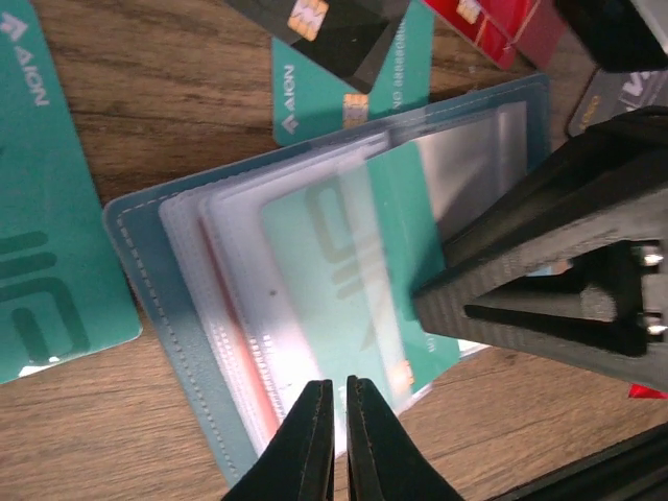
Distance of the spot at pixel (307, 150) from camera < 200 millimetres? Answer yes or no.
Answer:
Yes.
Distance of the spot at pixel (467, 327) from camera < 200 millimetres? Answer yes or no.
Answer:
Yes.
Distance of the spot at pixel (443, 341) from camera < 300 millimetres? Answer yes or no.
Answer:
Yes.
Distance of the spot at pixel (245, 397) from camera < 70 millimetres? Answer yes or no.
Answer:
No.
